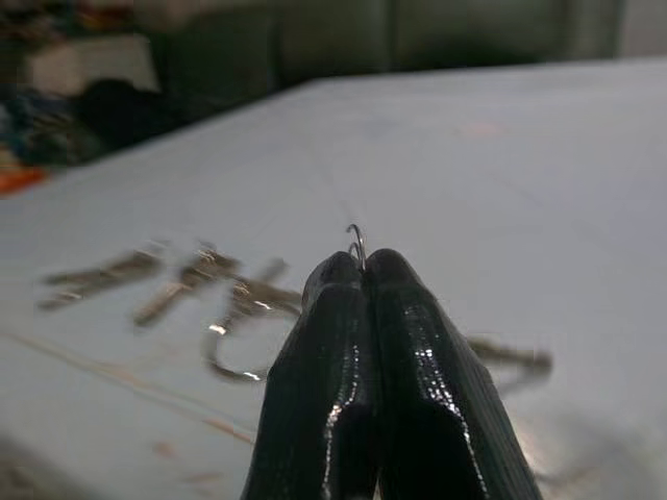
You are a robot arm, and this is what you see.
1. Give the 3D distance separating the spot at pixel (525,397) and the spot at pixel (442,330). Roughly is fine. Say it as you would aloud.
Eight centimetres
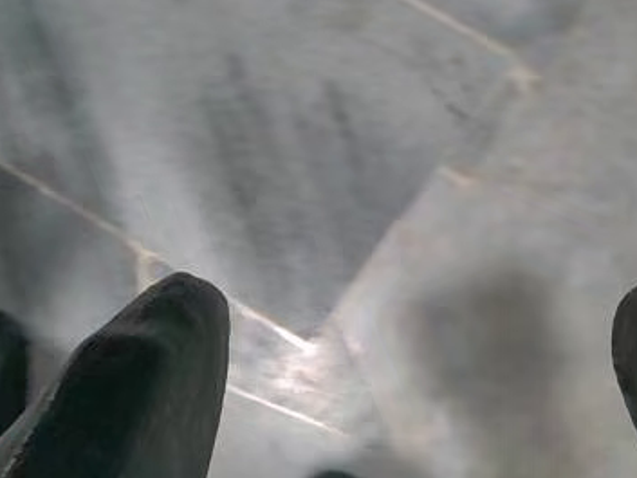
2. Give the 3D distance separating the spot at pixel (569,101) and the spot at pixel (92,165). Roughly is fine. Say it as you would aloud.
Forty-three centimetres
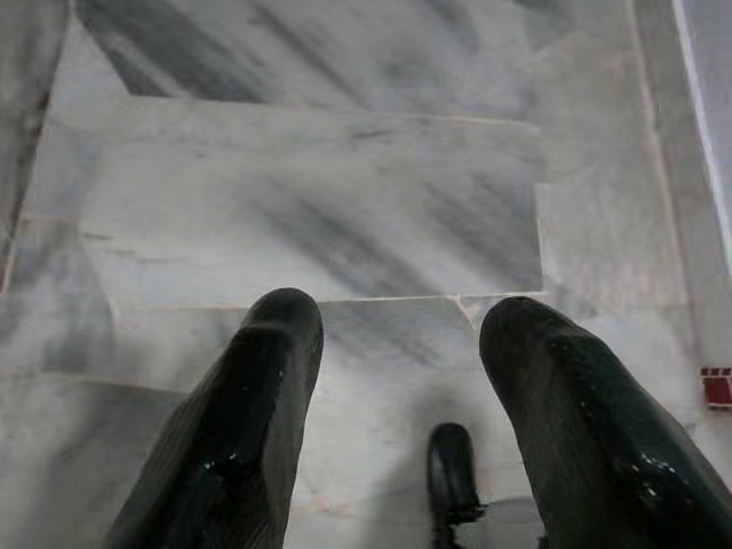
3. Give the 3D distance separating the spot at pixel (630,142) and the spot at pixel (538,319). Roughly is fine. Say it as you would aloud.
One hundred three centimetres
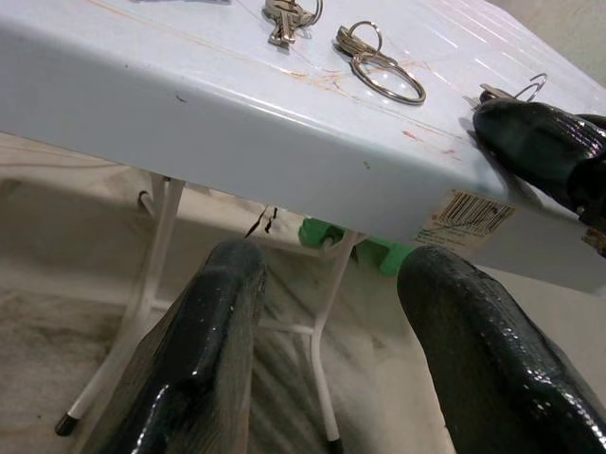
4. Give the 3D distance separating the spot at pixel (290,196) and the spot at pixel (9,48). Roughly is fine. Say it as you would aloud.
Ten centimetres
